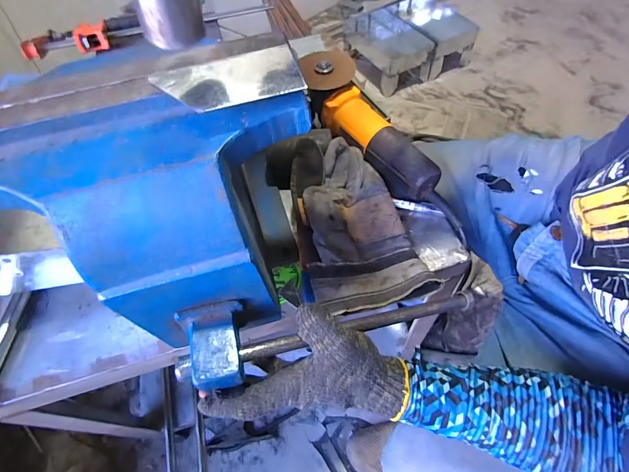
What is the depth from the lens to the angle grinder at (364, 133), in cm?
52.0
